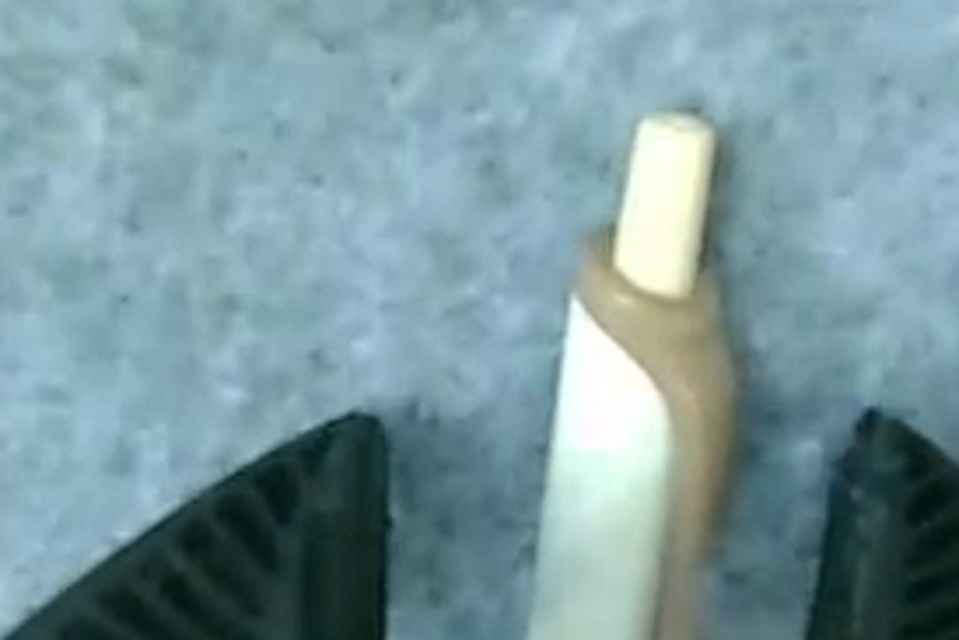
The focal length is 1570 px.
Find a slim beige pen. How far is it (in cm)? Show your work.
Position in the image: (617, 522)
Edge pixels: (537, 554), (703, 577)
Size in the image = √((703 - 537)² + (577 - 554)²) = 168 px
True size ≈ 1.3 cm
Distance = focal length · true size / size in the image = 1570 · 1.3 / 168 = 12.1 cm
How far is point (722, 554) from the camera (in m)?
0.12
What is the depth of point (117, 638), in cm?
9.8
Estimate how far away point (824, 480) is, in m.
0.12
